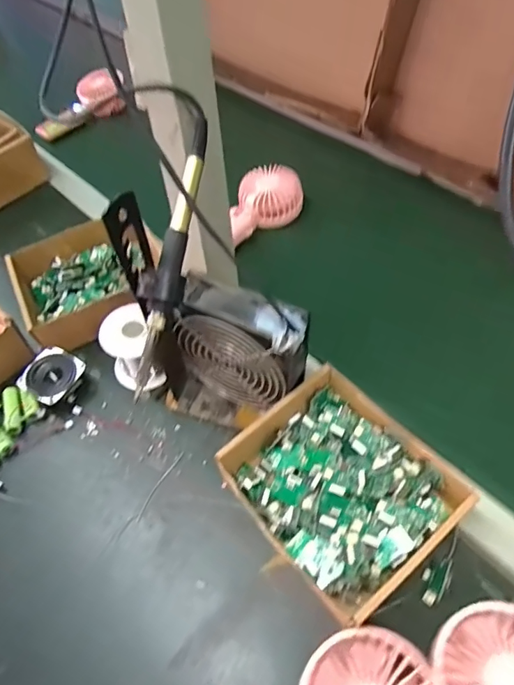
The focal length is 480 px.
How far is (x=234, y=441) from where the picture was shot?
0.399 m

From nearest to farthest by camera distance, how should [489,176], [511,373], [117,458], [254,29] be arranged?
[117,458] < [489,176] < [511,373] < [254,29]

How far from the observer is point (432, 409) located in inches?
29.80

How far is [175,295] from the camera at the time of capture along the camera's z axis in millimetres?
346

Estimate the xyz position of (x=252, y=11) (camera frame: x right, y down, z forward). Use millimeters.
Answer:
(-9, -645, 933)

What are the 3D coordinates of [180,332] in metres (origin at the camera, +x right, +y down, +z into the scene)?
(-0.069, -0.009, 0.427)

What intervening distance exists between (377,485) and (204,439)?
0.166 metres

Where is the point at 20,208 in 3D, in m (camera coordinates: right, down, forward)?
(-0.336, -0.190, 0.682)

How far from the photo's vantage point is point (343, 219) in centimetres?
70.1

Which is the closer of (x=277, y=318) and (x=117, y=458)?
(x=277, y=318)

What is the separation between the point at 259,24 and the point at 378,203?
511 mm

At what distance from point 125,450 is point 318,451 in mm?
184

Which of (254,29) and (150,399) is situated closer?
(150,399)

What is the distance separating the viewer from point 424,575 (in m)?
0.372

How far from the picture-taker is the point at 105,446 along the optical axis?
0.461m

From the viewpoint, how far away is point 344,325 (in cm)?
72.8

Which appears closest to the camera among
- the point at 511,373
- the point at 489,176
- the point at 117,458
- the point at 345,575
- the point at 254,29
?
the point at 345,575

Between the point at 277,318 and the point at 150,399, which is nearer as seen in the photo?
the point at 277,318

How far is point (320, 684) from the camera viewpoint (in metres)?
0.310

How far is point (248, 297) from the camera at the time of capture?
1.312 ft

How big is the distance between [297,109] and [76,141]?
44.5cm

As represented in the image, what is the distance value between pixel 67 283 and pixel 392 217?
470 mm

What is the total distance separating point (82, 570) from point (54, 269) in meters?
0.351
